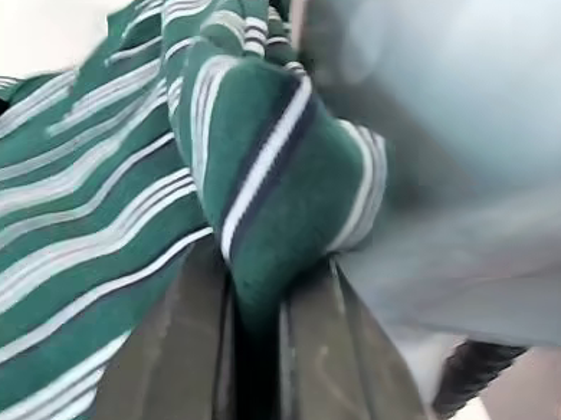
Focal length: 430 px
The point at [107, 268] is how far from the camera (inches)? 4.9 in
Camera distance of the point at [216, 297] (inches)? 2.6 in
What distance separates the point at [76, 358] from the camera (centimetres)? 11.8 cm
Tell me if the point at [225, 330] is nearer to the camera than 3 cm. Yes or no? no
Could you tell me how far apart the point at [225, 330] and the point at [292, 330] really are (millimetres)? 10 mm
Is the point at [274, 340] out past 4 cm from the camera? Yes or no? yes
